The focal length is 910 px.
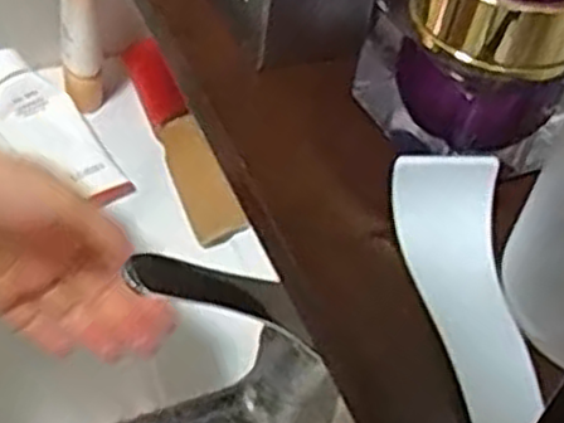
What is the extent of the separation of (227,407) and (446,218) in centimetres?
18.7

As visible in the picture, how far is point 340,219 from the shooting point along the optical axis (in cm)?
28.3

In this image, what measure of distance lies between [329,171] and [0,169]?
0.171 m

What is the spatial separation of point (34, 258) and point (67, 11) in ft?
0.911

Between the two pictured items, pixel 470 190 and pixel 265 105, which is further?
pixel 265 105

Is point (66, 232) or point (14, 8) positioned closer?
point (66, 232)

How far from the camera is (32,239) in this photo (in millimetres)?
409

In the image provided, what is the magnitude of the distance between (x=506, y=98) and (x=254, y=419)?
205 millimetres

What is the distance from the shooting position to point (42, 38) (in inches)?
29.00

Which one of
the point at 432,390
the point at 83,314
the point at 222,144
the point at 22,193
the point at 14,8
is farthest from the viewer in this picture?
the point at 14,8

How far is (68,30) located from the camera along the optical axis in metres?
0.658

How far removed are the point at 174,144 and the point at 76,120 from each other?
80mm

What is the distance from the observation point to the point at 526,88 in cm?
27.2

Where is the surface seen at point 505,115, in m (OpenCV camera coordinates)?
(0.068, -0.029, 0.280)

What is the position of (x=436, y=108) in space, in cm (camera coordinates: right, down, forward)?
(4.8, -3.2, 28.6)

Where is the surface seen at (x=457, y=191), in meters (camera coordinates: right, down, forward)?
(0.052, -0.006, 0.276)

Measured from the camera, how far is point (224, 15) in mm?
342

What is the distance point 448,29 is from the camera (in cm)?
27.9

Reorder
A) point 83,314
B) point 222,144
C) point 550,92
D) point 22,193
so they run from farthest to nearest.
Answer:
point 83,314 → point 22,193 → point 222,144 → point 550,92

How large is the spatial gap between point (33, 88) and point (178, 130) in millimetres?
116

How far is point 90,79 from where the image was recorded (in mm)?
698

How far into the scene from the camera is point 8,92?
0.679 meters

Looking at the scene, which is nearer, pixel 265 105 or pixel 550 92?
pixel 550 92
